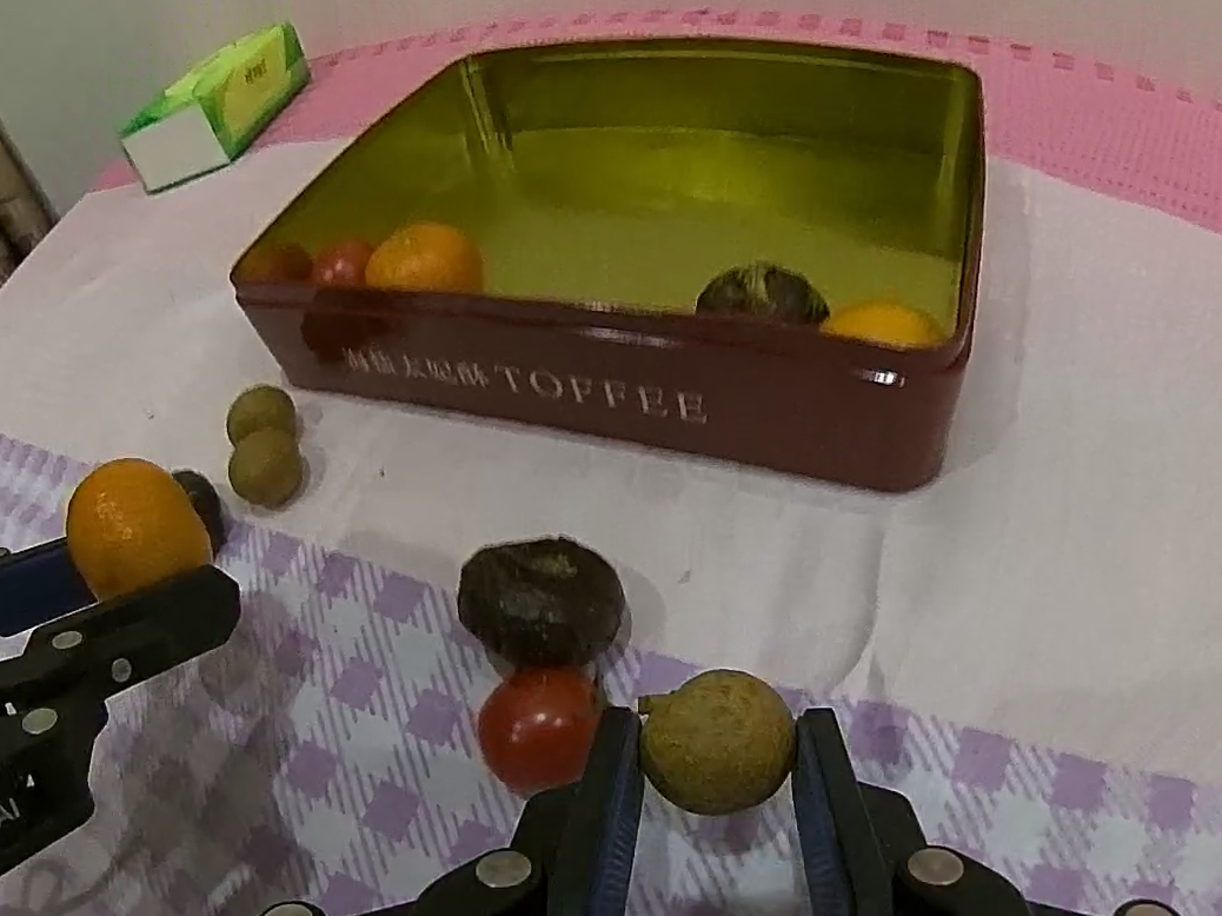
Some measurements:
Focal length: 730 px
Which direction should the orange at <133, 529> be nudged, right or left, to bring it sideways toward the dark fruit at <539, 603> in the picture?
Right
From the middle of the image, which direction, right or left, should a sideways sweep go so that it reaches the border having never met the green tissue box at <205, 114>?
Right
After swapping the positions of the orange at <133, 529> and the red fruit at <539, 721> in an editor, which side of the orange at <133, 529> is the red fruit at <539, 721> on, left or right?
Left
If you guide a person sharing the camera's view toward the green tissue box at <205, 114> by clock directions, with 12 straight ahead, is it closer to 3 o'clock or 9 o'clock?
9 o'clock
